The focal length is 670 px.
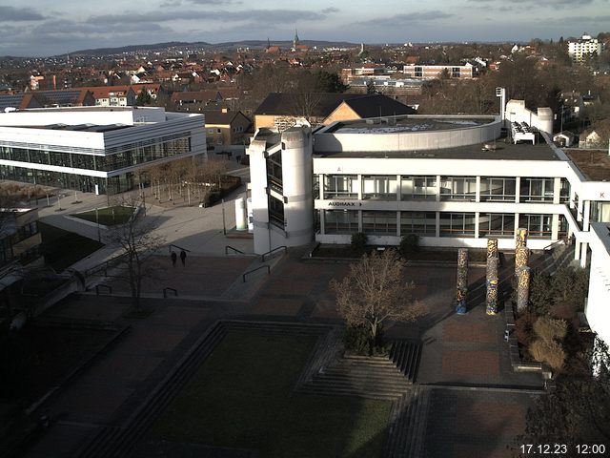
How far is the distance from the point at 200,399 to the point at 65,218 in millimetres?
32178

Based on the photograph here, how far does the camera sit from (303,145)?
39.1m

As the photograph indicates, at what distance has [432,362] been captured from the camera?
25.5 meters

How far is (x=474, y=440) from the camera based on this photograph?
2044 centimetres

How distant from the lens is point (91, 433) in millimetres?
21656

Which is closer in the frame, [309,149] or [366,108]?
[309,149]

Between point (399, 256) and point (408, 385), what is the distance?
14.6m

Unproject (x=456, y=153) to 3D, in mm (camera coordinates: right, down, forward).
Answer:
(9362, -4696, 41469)

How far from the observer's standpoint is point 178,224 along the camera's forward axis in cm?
4869

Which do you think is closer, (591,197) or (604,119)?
(591,197)

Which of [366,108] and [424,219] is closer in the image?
[424,219]

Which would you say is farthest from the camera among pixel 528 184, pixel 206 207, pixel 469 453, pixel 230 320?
pixel 206 207

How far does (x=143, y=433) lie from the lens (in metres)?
21.8

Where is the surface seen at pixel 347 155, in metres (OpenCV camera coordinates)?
(2.64, -4.61, 41.72)

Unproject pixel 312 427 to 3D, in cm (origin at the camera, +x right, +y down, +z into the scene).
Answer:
(23, 645, 2170)

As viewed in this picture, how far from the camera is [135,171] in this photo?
6075 cm

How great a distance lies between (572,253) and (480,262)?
4.67 m

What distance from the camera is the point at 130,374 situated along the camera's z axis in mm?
25422

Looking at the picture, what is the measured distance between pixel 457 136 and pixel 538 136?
7154 millimetres

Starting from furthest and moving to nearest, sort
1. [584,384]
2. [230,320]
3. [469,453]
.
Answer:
[230,320] > [469,453] > [584,384]

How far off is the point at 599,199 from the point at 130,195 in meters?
40.5

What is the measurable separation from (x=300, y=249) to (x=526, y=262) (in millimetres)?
13942

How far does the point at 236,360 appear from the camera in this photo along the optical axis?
2642 cm
